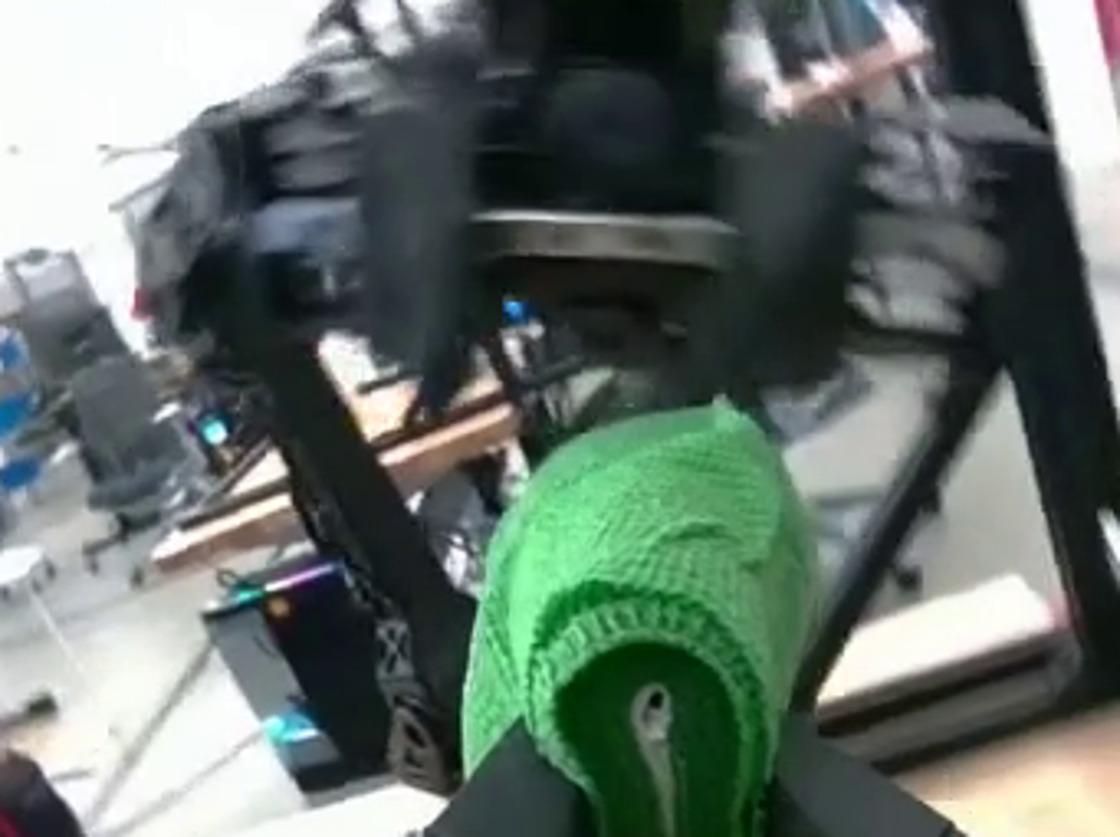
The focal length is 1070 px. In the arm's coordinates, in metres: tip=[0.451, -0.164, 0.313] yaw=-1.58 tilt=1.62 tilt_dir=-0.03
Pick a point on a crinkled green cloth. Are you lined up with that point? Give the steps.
Crinkled green cloth: pixel (635, 700)
Where the gripper would land if it went straight down: (660, 745)
Error right in the image ≈ 0.001 m
Error up in the image ≈ -0.021 m (measured parallel to the ground, though from here the point appears above the landing spot)
Image right, in the arm's axes = (cos(yaw), sin(yaw)) = (cos(-1.58), sin(-1.58)) = (-0.009, -1.000)
Image up, in the arm's axes = (-sin(yaw), cos(yaw)) = (1.000, -0.009)
Move = error right * image right + error up * image up = 0.001 * (-0.009, -1.000) + (-0.021) * (1.000, -0.009) = (-0.021, -0.001) m
New position = tip + move = (0.451, -0.164) + (-0.021, -0.001) = (0.430, -0.165) m
Distance to move = sqrt((-0.021)^2 + (-0.001)^2) = 0.021 m
Lined up (within 0.02 m)? 0.021 >= 0.02, so no
